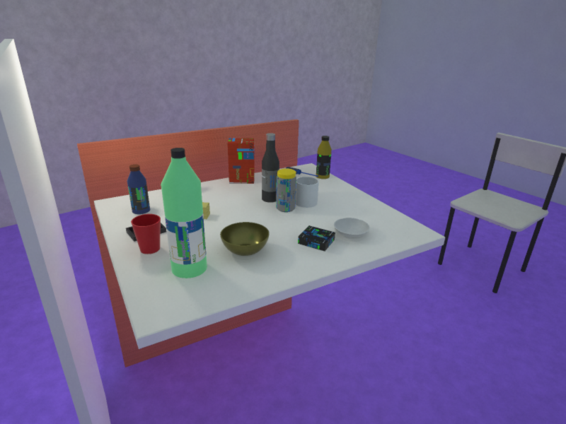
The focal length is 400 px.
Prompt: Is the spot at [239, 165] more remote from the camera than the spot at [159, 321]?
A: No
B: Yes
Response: B

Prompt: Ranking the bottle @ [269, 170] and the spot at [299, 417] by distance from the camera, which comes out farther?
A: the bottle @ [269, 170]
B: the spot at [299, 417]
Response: B

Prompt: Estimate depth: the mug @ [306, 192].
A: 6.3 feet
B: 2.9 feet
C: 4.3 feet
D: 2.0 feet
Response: C

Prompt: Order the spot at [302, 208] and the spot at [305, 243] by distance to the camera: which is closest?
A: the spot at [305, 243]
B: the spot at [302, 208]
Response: A

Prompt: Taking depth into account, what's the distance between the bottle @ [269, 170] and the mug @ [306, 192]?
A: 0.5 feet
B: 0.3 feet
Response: A

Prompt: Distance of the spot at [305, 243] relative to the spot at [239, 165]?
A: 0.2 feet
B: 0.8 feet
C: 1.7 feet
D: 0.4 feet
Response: C

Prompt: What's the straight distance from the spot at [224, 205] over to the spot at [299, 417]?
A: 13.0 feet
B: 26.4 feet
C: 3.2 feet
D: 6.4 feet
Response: C

